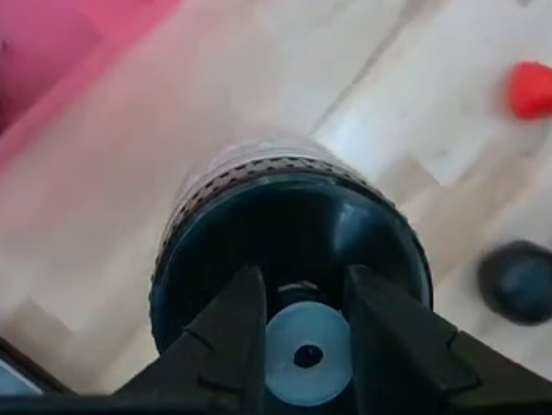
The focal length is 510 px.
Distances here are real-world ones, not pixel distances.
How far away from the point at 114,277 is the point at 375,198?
27.3 cm

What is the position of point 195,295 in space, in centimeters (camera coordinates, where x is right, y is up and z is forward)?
(-1.8, -1.9, 11.4)

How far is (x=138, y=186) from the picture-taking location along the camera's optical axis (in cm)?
34.2

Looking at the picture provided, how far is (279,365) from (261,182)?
38 millimetres

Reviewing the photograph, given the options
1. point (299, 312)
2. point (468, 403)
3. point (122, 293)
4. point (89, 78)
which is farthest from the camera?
point (122, 293)

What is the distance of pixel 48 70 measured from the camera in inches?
12.72

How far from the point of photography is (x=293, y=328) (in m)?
0.098

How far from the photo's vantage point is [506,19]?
1.164ft

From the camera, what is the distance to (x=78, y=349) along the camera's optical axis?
353 mm

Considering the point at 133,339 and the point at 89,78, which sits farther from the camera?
the point at 133,339

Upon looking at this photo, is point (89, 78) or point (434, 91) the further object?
point (434, 91)

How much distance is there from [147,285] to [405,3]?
26.1 centimetres

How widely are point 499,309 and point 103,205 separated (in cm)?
27.2

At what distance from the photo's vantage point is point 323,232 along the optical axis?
0.112m

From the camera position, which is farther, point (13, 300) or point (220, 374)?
point (13, 300)

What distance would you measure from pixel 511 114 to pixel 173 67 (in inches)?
9.36

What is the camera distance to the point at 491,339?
1.266 ft

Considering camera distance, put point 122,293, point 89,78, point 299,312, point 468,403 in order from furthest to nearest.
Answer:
point 122,293 → point 89,78 → point 299,312 → point 468,403

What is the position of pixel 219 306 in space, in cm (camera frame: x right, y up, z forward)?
(-0.9, -1.6, 8.4)

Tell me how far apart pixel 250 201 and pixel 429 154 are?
0.277 m

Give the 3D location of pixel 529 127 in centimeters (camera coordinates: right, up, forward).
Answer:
(17.9, 5.7, 36.7)

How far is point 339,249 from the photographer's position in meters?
0.113

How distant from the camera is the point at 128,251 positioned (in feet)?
1.140
